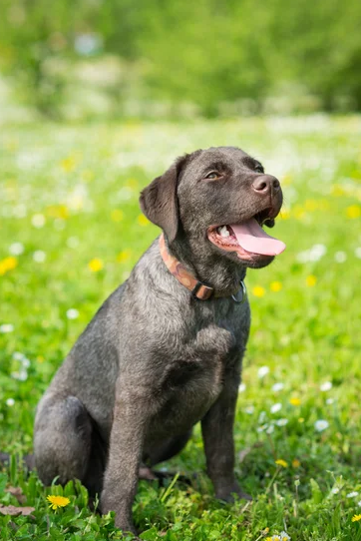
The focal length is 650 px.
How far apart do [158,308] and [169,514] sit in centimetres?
108

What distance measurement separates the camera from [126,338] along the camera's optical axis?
325 centimetres

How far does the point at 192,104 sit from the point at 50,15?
312 inches

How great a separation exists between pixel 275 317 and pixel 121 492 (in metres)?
2.80

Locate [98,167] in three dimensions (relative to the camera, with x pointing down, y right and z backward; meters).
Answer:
(-1.89, -1.51, -11.98)

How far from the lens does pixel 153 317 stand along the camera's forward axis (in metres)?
3.16

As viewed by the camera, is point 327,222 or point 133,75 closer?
point 327,222

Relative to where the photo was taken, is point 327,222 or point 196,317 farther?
point 327,222

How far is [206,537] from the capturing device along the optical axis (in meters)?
3.01

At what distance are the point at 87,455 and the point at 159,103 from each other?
30.5 metres

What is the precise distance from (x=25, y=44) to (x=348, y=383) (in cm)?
2725

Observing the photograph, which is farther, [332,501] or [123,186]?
[123,186]

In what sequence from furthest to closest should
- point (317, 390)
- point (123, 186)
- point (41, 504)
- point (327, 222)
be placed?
point (123, 186), point (327, 222), point (317, 390), point (41, 504)

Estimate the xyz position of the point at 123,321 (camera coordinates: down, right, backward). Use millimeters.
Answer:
(261, -291, -3334)

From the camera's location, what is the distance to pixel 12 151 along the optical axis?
15468 mm

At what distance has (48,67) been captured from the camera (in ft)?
94.8

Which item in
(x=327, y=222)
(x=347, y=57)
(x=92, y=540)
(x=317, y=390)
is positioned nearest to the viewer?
(x=92, y=540)

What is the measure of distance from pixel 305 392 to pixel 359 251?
251 cm

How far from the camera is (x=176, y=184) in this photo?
10.5 feet

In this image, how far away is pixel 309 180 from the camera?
10.2 metres

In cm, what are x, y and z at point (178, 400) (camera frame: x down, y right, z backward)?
(64, -1, -324)

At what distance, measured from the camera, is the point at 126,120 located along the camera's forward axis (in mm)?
26594

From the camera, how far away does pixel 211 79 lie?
1169 inches
